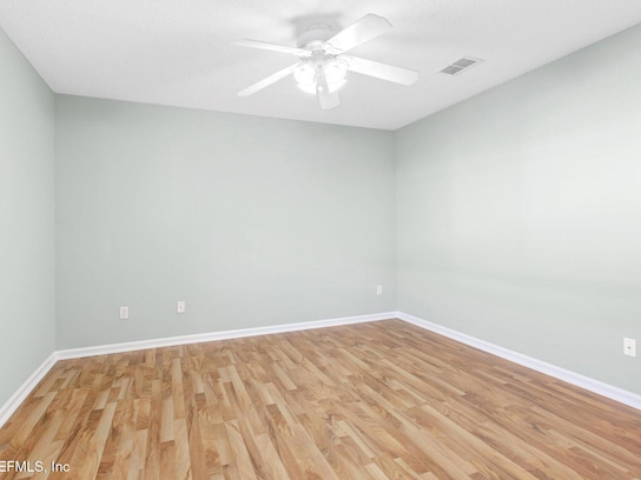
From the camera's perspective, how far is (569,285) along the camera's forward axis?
264 cm

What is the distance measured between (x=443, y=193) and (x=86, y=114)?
367cm

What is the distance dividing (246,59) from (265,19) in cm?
52

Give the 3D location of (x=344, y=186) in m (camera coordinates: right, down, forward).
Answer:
(0.30, -0.67, 4.32)

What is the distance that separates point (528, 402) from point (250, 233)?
2.89m

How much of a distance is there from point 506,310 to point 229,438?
2539mm

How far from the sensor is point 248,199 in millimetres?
3827

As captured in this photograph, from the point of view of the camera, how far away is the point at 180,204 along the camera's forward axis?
11.7ft

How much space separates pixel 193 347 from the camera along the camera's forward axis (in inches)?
136

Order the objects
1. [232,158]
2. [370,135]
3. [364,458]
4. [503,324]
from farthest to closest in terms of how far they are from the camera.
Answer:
[370,135], [232,158], [503,324], [364,458]

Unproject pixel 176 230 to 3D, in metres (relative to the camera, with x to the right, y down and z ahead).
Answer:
(-1.49, -0.10, 3.54)

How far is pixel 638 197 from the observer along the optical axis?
2.25m

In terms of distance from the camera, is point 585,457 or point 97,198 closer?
point 585,457

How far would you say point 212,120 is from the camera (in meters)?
3.66

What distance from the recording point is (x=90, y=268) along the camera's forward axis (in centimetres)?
324

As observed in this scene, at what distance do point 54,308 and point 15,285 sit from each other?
944mm

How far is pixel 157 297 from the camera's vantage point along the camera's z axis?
3.46 metres

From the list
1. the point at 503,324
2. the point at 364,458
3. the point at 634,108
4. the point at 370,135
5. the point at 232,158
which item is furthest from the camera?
the point at 370,135

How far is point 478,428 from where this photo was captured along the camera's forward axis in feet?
6.62

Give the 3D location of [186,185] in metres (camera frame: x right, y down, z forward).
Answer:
(-1.39, -0.57, 3.58)

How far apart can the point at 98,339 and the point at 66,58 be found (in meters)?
2.41

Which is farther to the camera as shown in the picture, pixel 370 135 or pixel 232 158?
pixel 370 135

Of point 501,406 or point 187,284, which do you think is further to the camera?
point 187,284
